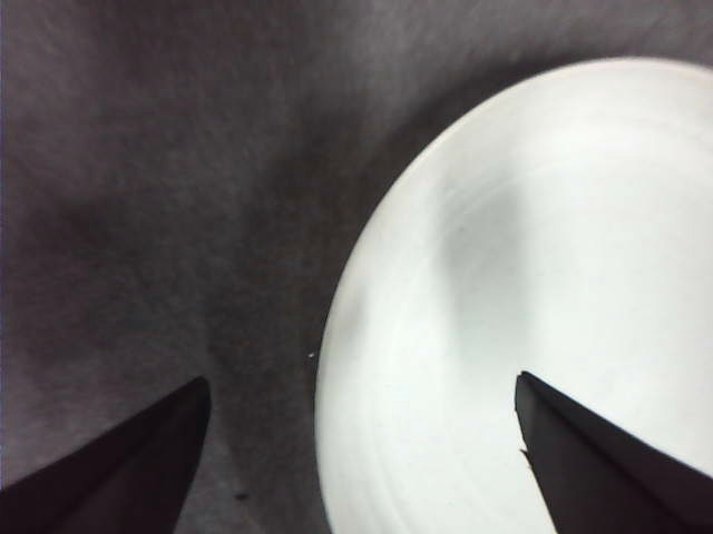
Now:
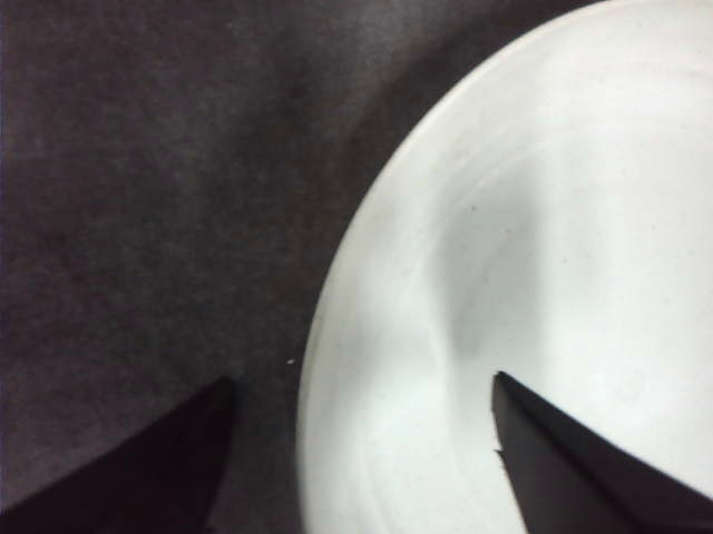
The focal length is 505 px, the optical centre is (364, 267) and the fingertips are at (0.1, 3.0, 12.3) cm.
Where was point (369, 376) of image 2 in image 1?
[376, 365]
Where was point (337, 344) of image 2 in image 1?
[347, 340]
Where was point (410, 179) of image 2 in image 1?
[406, 206]
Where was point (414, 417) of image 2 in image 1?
[416, 403]
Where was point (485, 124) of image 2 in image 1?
[466, 163]
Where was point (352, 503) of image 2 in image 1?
[362, 475]
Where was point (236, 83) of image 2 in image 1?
[271, 136]
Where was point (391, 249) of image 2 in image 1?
[392, 262]
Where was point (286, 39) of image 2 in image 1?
[310, 102]
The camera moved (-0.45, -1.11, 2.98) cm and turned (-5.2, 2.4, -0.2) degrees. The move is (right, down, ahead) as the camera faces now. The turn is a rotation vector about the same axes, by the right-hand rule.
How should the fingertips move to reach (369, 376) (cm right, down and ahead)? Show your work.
In image 1: (376, 365)
Lens distortion: small
Corrected for the turn = (376, 365) rotated by (5.2, -2.4, 0.2) degrees = (355, 318)
Parallax in y = 318 − 376 = -58 px
Pixels from centre = 318 − 267 = 51 px
Depth = (focal length × move down − pixels from centre × move ahead) ÷ parallax = (505 × (-1.11) − 51 × 2.98) ÷ (-58) = (-560.55 − 151.98) ÷ (-58) = -712.53 ÷ (-58) = 12.3 cm
Right of the camera = (x − centre x) × depth ÷ focal length = (369 − 364) × 12.3 ÷ 505 = 0.1 cm
Down from the camera = (y − centre y) × depth ÷ focal length = (376 − 267) × 12.3 ÷ 505 = 2.7 cm
From the fingertips = (right, down, depth) − fingertips = (0.1, 2.7, 12.3) − (0.1, 3.0, 12.3) = (0.0, -0.3, 0.0) cm
Would the fingertips close on that exact spot? yes
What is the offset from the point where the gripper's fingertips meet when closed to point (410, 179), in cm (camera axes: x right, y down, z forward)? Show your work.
In image 1: (406, 206)
Lens distortion: small
Corrected for the turn = (406, 206) rotated by (5.2, -2.4, 0.2) degrees = (386, 159)
Parallax in x = 386 − 410 = -24 px
Pixels from centre = 386 − 364 = 22 px
Depth = (focal length × move right − pixels from centre × move ahead) ÷ parallax = (505 × (-0.45) − 22 × 2.98) ÷ (-24) = (-227.25 − 65.56) ÷ (-24) = -292.81 ÷ (-24) = 12.2 cm
Right of the camera = (x − centre x) × depth ÷ focal length = (410 − 364) × 12.2 ÷ 505 = 1.1 cm
Down from the camera = (y − centre y) × depth ÷ focal length = (179 − 267) × 12.2 ÷ 505 = -2.1 cm
From the fingertips = (right, down, depth) − fingertips = (1.1, -2.1, 12.2) − (0.1, 3.0, 12.3) = (1.0, -5.1, -0.1) cm
Would the fingertips close on that exact spot? no
